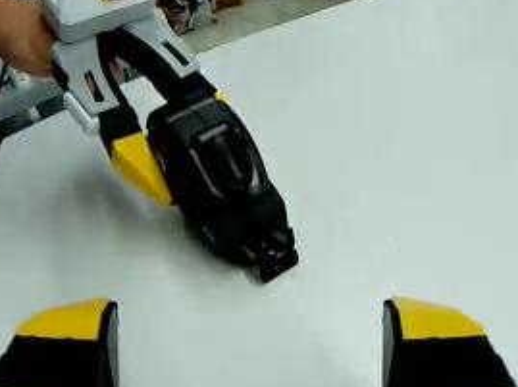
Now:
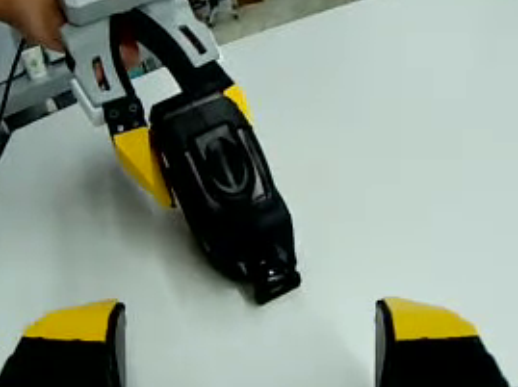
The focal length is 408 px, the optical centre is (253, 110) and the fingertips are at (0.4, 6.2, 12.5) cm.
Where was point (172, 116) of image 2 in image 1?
[174, 119]
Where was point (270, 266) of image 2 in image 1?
[270, 247]
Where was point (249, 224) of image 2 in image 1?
[247, 211]
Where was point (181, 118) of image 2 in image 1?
[183, 120]
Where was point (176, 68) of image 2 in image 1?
[159, 79]
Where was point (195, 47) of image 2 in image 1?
[178, 59]
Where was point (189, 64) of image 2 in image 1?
[175, 75]
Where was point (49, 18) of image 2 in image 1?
[35, 40]
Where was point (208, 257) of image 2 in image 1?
[210, 244]
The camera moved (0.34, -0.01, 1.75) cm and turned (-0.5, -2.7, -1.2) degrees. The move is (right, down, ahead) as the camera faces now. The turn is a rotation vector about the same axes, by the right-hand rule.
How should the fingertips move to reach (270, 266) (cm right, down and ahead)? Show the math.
In image 1: (270, 247)
Lens distortion: too large to triangulate
Estimated depth ≈ 17.6 cm
Right of the camera ≈ 0.8 cm
Down from the camera ≈ 7.1 cm
Offset = (right, down, depth) - fingertips = (0.8, 7.1, 17.6) - (0.4, 6.2, 12.5) = (0.4, 0.9, 5.1) cm
If I closed now, would that point be between the fingertips? no
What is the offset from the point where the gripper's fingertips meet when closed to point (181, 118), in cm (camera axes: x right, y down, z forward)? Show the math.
In image 1: (183, 120)
Lens distortion: too large to triangulate
Estimated depth ≈ 19.0 cm
Right of the camera = (x - centre x) × depth / focal length = (181 - 253) × 19.0 / 408 = -3.4 cm
Down from the camera = (y - centre y) × depth / focal length = (118 - 110) × 19.0 / 408 = 0.4 cm
Offset = (right, down, depth) - fingertips = (-3.4, 0.4, 19.0) - (0.4, 6.2, 12.5) = (-3.8, -5.8, 6.5) cm
If I closed now, would that point be between the fingertips? no
